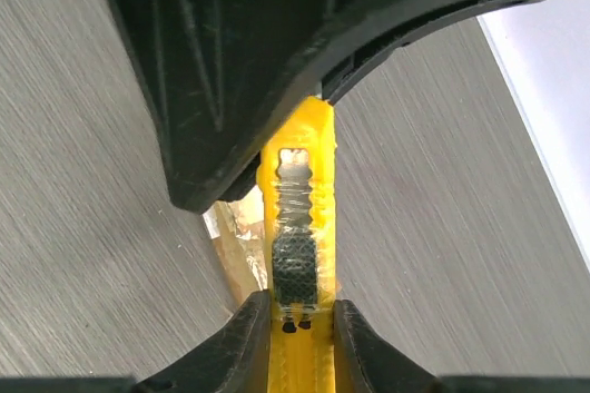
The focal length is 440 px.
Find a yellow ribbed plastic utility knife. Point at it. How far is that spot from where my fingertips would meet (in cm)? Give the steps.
Where the fingertips would meet: pixel (301, 305), depth: about 14.9 cm
Yellow ribbed plastic utility knife: pixel (297, 169), depth: about 13.2 cm
Ahead = object depth - fingertip depth = 13.2 - 14.9 = -1.7 cm
Right of the fingertips: about -0.1 cm
Down from the fingertips: about -4.3 cm
Distance = sqrt(ahead^2 + right^2 + down^2) = sqrt((-1.7)^2 + (-0.1)^2 + (-4.3)^2) = 4.6 cm
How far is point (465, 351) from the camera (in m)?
0.55
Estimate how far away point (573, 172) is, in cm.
65.4
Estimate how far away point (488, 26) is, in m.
0.62
